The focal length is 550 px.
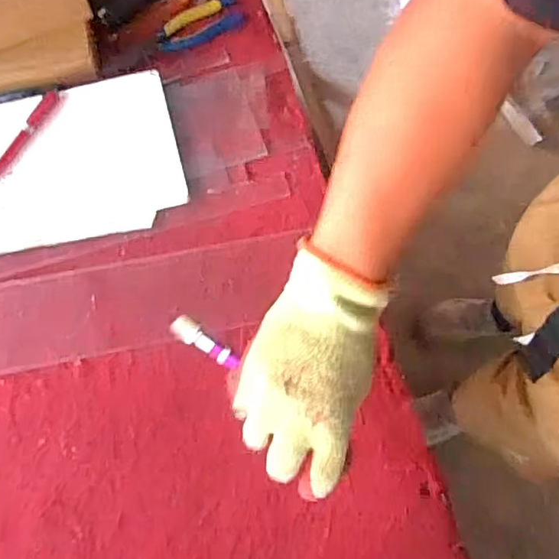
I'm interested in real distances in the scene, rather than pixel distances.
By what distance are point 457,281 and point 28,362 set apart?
1092 millimetres

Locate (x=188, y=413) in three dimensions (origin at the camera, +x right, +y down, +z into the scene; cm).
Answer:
(-9.4, 13.3, 58.3)

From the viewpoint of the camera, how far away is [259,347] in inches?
17.43

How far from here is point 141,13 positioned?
67.8 centimetres

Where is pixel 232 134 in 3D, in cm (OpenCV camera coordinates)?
(-5.7, -17.7, 64.2)

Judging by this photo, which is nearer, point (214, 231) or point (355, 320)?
point (355, 320)

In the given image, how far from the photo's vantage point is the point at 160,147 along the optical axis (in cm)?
62.8

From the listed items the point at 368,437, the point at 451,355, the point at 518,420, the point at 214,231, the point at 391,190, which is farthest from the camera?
the point at 451,355

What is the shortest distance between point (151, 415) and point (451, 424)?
3.035 feet

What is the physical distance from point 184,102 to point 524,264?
473mm

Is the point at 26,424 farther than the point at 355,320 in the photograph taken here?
Yes

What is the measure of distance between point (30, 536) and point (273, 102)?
1.720 feet

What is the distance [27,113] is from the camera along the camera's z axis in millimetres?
625

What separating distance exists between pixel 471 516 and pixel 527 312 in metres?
0.893

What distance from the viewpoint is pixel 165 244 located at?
61.1 cm

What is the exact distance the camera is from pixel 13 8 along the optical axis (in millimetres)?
578

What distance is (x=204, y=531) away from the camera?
55.6 cm

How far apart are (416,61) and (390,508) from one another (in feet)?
1.368

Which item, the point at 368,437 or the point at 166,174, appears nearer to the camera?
the point at 368,437

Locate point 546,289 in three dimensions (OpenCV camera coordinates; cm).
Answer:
(31.2, 0.8, 64.4)

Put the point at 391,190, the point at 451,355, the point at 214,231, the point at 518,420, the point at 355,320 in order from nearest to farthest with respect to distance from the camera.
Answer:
the point at 391,190
the point at 355,320
the point at 214,231
the point at 518,420
the point at 451,355

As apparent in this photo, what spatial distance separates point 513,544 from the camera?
1331 mm

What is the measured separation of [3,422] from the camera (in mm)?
573
